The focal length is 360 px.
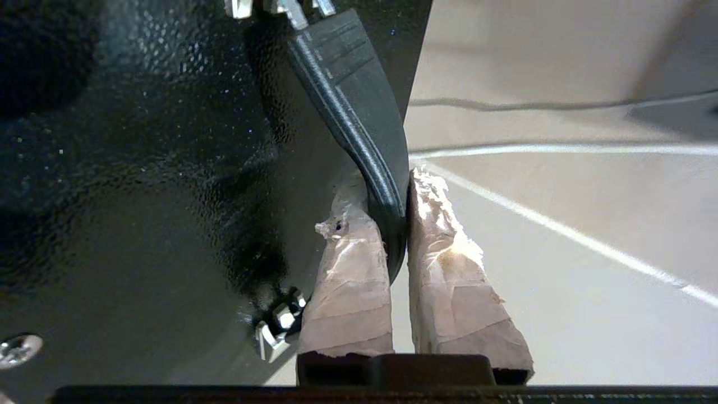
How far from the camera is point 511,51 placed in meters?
0.28

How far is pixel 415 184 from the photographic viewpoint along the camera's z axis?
0.11m
